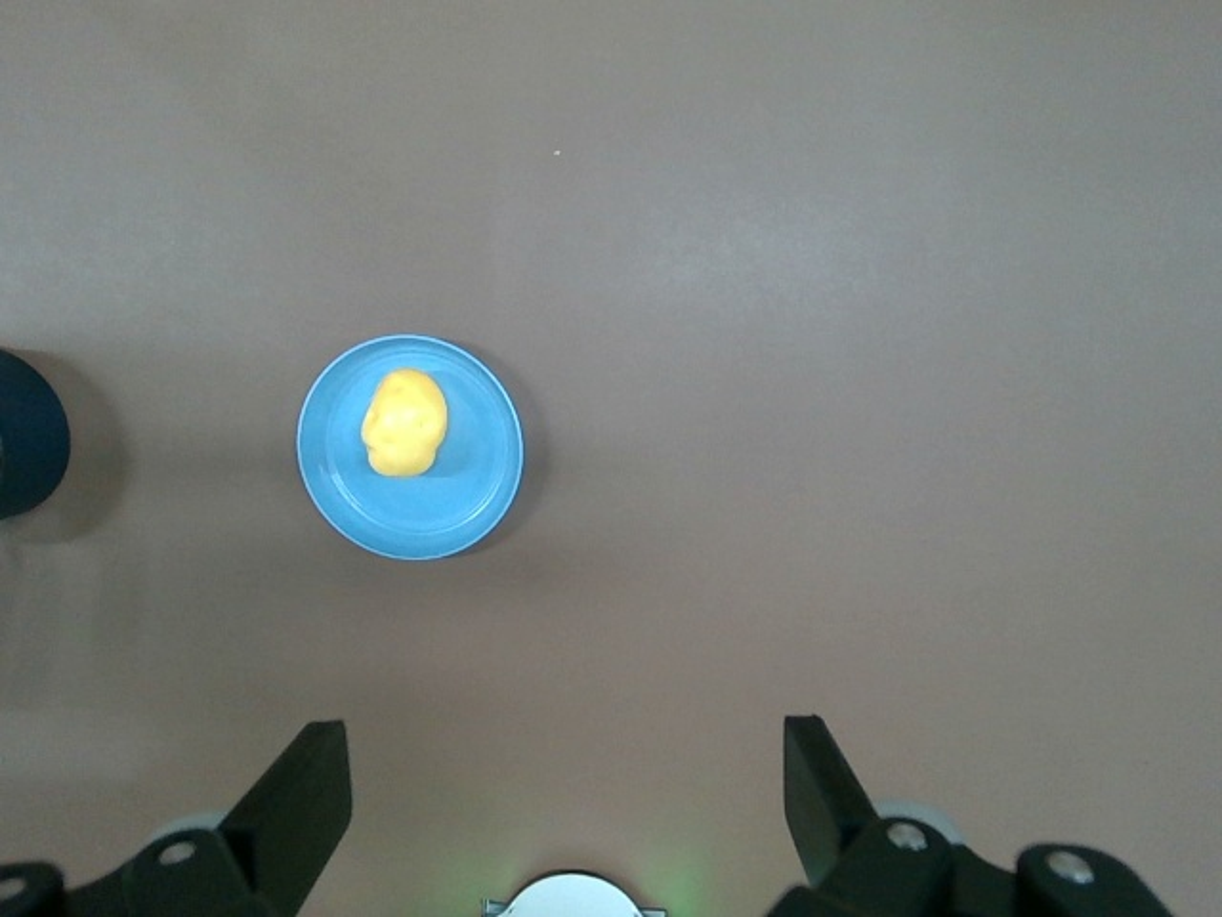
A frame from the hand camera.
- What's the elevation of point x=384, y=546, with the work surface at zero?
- 1.6 cm.
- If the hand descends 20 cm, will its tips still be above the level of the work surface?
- Yes.
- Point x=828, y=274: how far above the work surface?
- 0.0 cm.
